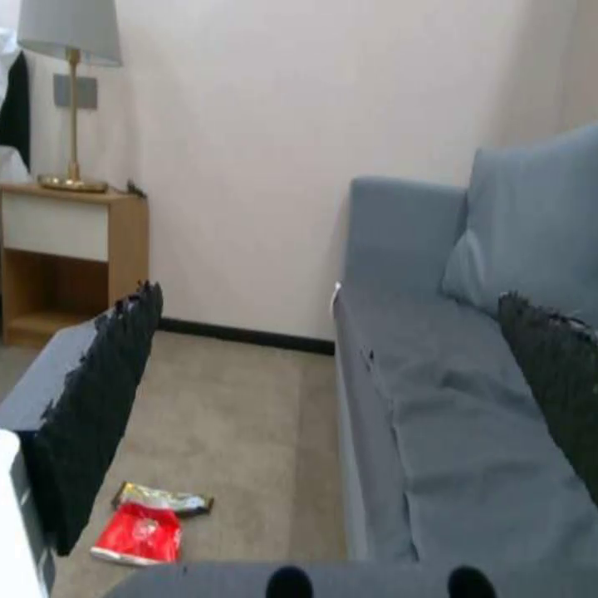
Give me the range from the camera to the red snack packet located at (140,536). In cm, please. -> approximately 78 centimeters
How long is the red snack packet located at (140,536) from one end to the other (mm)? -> approximately 151 millimeters
